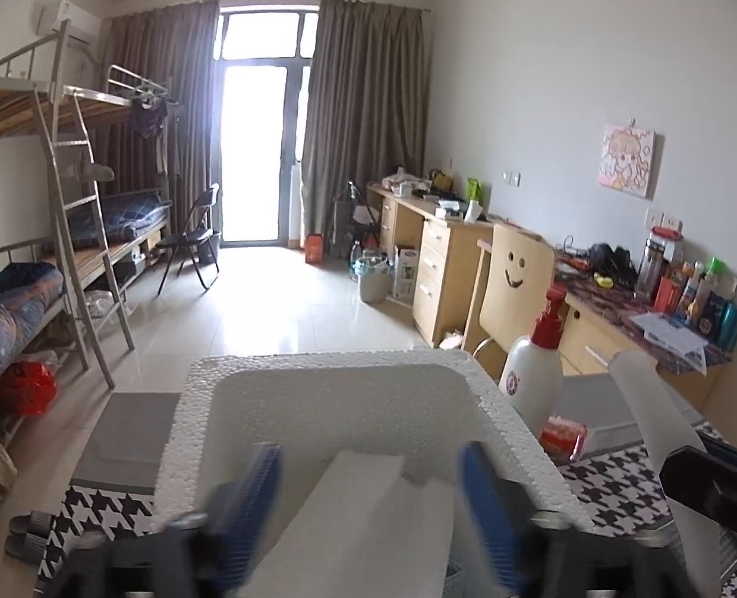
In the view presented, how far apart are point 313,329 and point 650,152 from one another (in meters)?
2.039

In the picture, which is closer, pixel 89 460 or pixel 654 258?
pixel 89 460

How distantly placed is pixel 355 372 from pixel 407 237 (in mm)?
2497

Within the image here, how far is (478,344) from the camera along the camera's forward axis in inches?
61.82

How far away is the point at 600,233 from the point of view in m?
1.436

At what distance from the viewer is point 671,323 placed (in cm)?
85.3

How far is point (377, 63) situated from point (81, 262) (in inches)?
122.96

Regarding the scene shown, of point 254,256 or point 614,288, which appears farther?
point 254,256

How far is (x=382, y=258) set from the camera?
2.678 metres

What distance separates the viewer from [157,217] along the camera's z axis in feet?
9.307

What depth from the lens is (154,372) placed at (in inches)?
64.13

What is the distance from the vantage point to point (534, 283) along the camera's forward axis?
1.074 m

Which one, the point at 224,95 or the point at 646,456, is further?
the point at 224,95

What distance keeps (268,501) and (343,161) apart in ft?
11.993

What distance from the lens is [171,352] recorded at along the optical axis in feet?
5.938

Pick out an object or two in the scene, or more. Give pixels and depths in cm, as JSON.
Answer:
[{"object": "white foam box", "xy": [343, 392], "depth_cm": 20.7}, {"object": "houndstooth tablecloth", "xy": [628, 493], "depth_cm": 29.6}]

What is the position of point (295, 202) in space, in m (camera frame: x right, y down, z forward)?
(-0.743, -1.009, 3.656)

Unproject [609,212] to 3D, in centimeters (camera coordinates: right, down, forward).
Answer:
(108.0, -43.5, 137.1)
